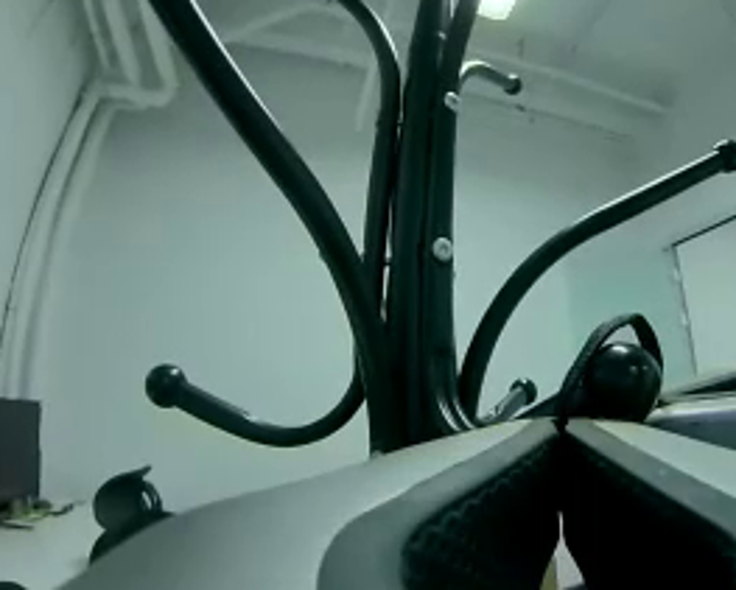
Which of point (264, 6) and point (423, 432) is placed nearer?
point (423, 432)

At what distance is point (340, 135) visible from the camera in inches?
105.32

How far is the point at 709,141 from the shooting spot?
2.210 m

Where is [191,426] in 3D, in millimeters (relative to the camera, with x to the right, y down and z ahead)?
(-900, 656, 2265)

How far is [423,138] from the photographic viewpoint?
238 millimetres

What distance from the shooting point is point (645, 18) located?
6.587ft

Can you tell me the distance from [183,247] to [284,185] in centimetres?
245.1

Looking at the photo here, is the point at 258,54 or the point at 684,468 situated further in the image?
the point at 258,54

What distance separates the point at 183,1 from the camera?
5.37 inches

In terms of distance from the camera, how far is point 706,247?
2365mm

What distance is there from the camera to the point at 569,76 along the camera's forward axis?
8.256 feet

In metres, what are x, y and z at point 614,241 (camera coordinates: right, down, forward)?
(1.822, -0.366, 2.796)

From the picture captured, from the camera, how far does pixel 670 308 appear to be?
270.9 cm

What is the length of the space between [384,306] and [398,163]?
8.4cm

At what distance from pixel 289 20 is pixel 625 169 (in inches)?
112.14

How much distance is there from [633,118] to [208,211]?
127.40 inches

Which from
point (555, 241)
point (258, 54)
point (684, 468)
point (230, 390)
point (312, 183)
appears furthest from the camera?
point (258, 54)

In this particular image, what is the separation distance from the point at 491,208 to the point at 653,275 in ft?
4.771

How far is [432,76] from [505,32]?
2891 mm

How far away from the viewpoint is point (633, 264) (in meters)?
2.776

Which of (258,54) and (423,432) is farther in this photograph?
(258,54)

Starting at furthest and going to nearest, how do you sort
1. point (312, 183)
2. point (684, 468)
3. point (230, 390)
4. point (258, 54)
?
point (258, 54) > point (230, 390) > point (312, 183) > point (684, 468)

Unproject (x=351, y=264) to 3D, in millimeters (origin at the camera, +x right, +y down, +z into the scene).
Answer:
(-8, -13, 194)
